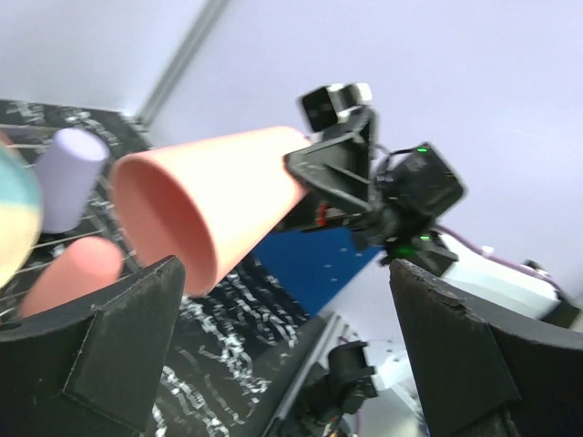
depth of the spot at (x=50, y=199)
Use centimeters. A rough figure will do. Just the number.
45
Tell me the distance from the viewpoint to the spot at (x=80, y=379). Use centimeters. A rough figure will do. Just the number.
8
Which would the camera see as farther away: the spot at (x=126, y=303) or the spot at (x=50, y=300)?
spot at (x=50, y=300)
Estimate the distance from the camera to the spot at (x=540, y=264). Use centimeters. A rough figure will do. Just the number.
72
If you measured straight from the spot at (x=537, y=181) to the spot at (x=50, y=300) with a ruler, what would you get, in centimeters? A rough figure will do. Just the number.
82
